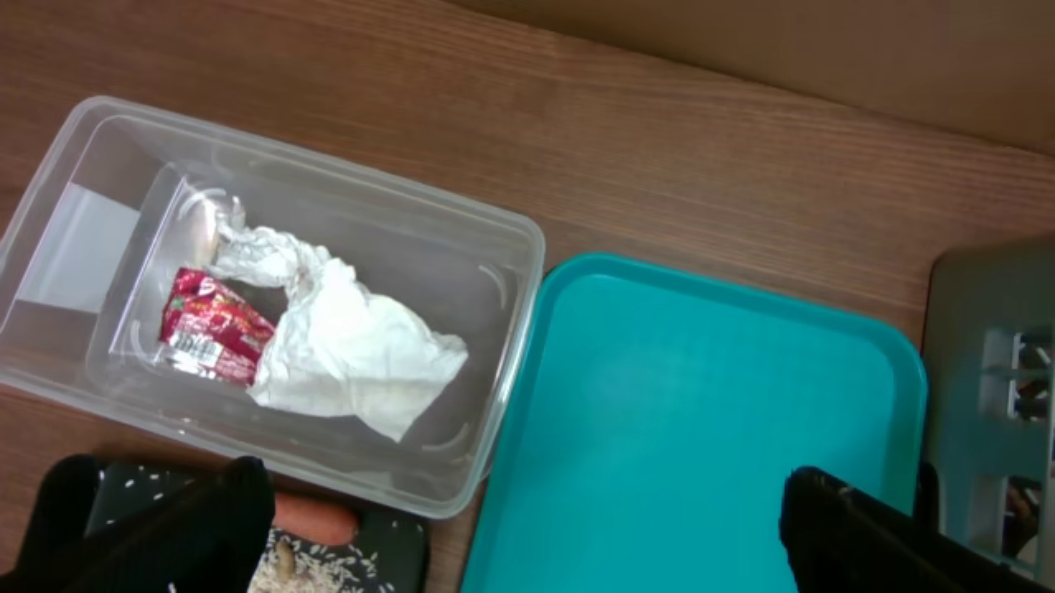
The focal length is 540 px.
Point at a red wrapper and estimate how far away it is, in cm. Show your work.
Position in the image: (218, 331)
Endpoints: (200, 375), (230, 289)
Apparent size = sqrt((230 - 200)^2 + (375 - 289)^2) = 91 px
True size: about 6.7 cm
Depth = focal length * true size / apparent size = 540 * 6.7 / 91 = 39.8 cm
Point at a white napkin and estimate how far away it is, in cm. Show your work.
Position in the image: (356, 361)
Endpoints: (264, 405), (354, 271)
Apparent size = sqrt((354 - 264)^2 + (405 - 271)^2) = 161 px
True size: about 10.7 cm
Depth = focal length * true size / apparent size = 540 * 10.7 / 161 = 35.9 cm
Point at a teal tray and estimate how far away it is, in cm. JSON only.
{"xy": [704, 384], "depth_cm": 41.3}
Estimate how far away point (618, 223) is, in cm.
43.7
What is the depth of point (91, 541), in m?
0.064
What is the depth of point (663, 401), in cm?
41.0
